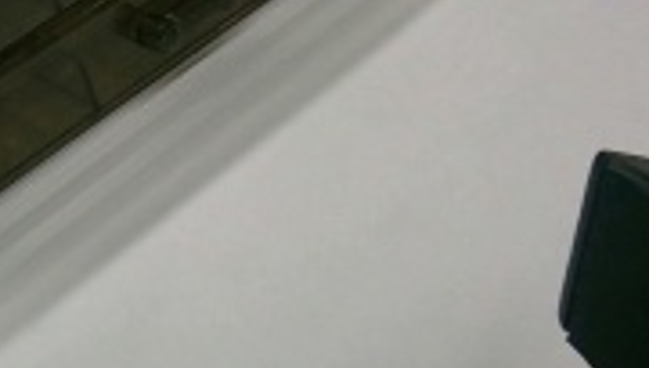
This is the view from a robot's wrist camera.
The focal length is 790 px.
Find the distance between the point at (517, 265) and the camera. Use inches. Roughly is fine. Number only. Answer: 7
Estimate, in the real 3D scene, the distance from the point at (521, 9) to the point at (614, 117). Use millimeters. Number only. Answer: 53
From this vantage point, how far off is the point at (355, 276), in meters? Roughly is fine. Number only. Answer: 0.18
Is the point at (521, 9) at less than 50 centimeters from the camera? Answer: Yes
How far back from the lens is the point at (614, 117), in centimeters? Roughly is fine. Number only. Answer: 21
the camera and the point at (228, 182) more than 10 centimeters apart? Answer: Yes
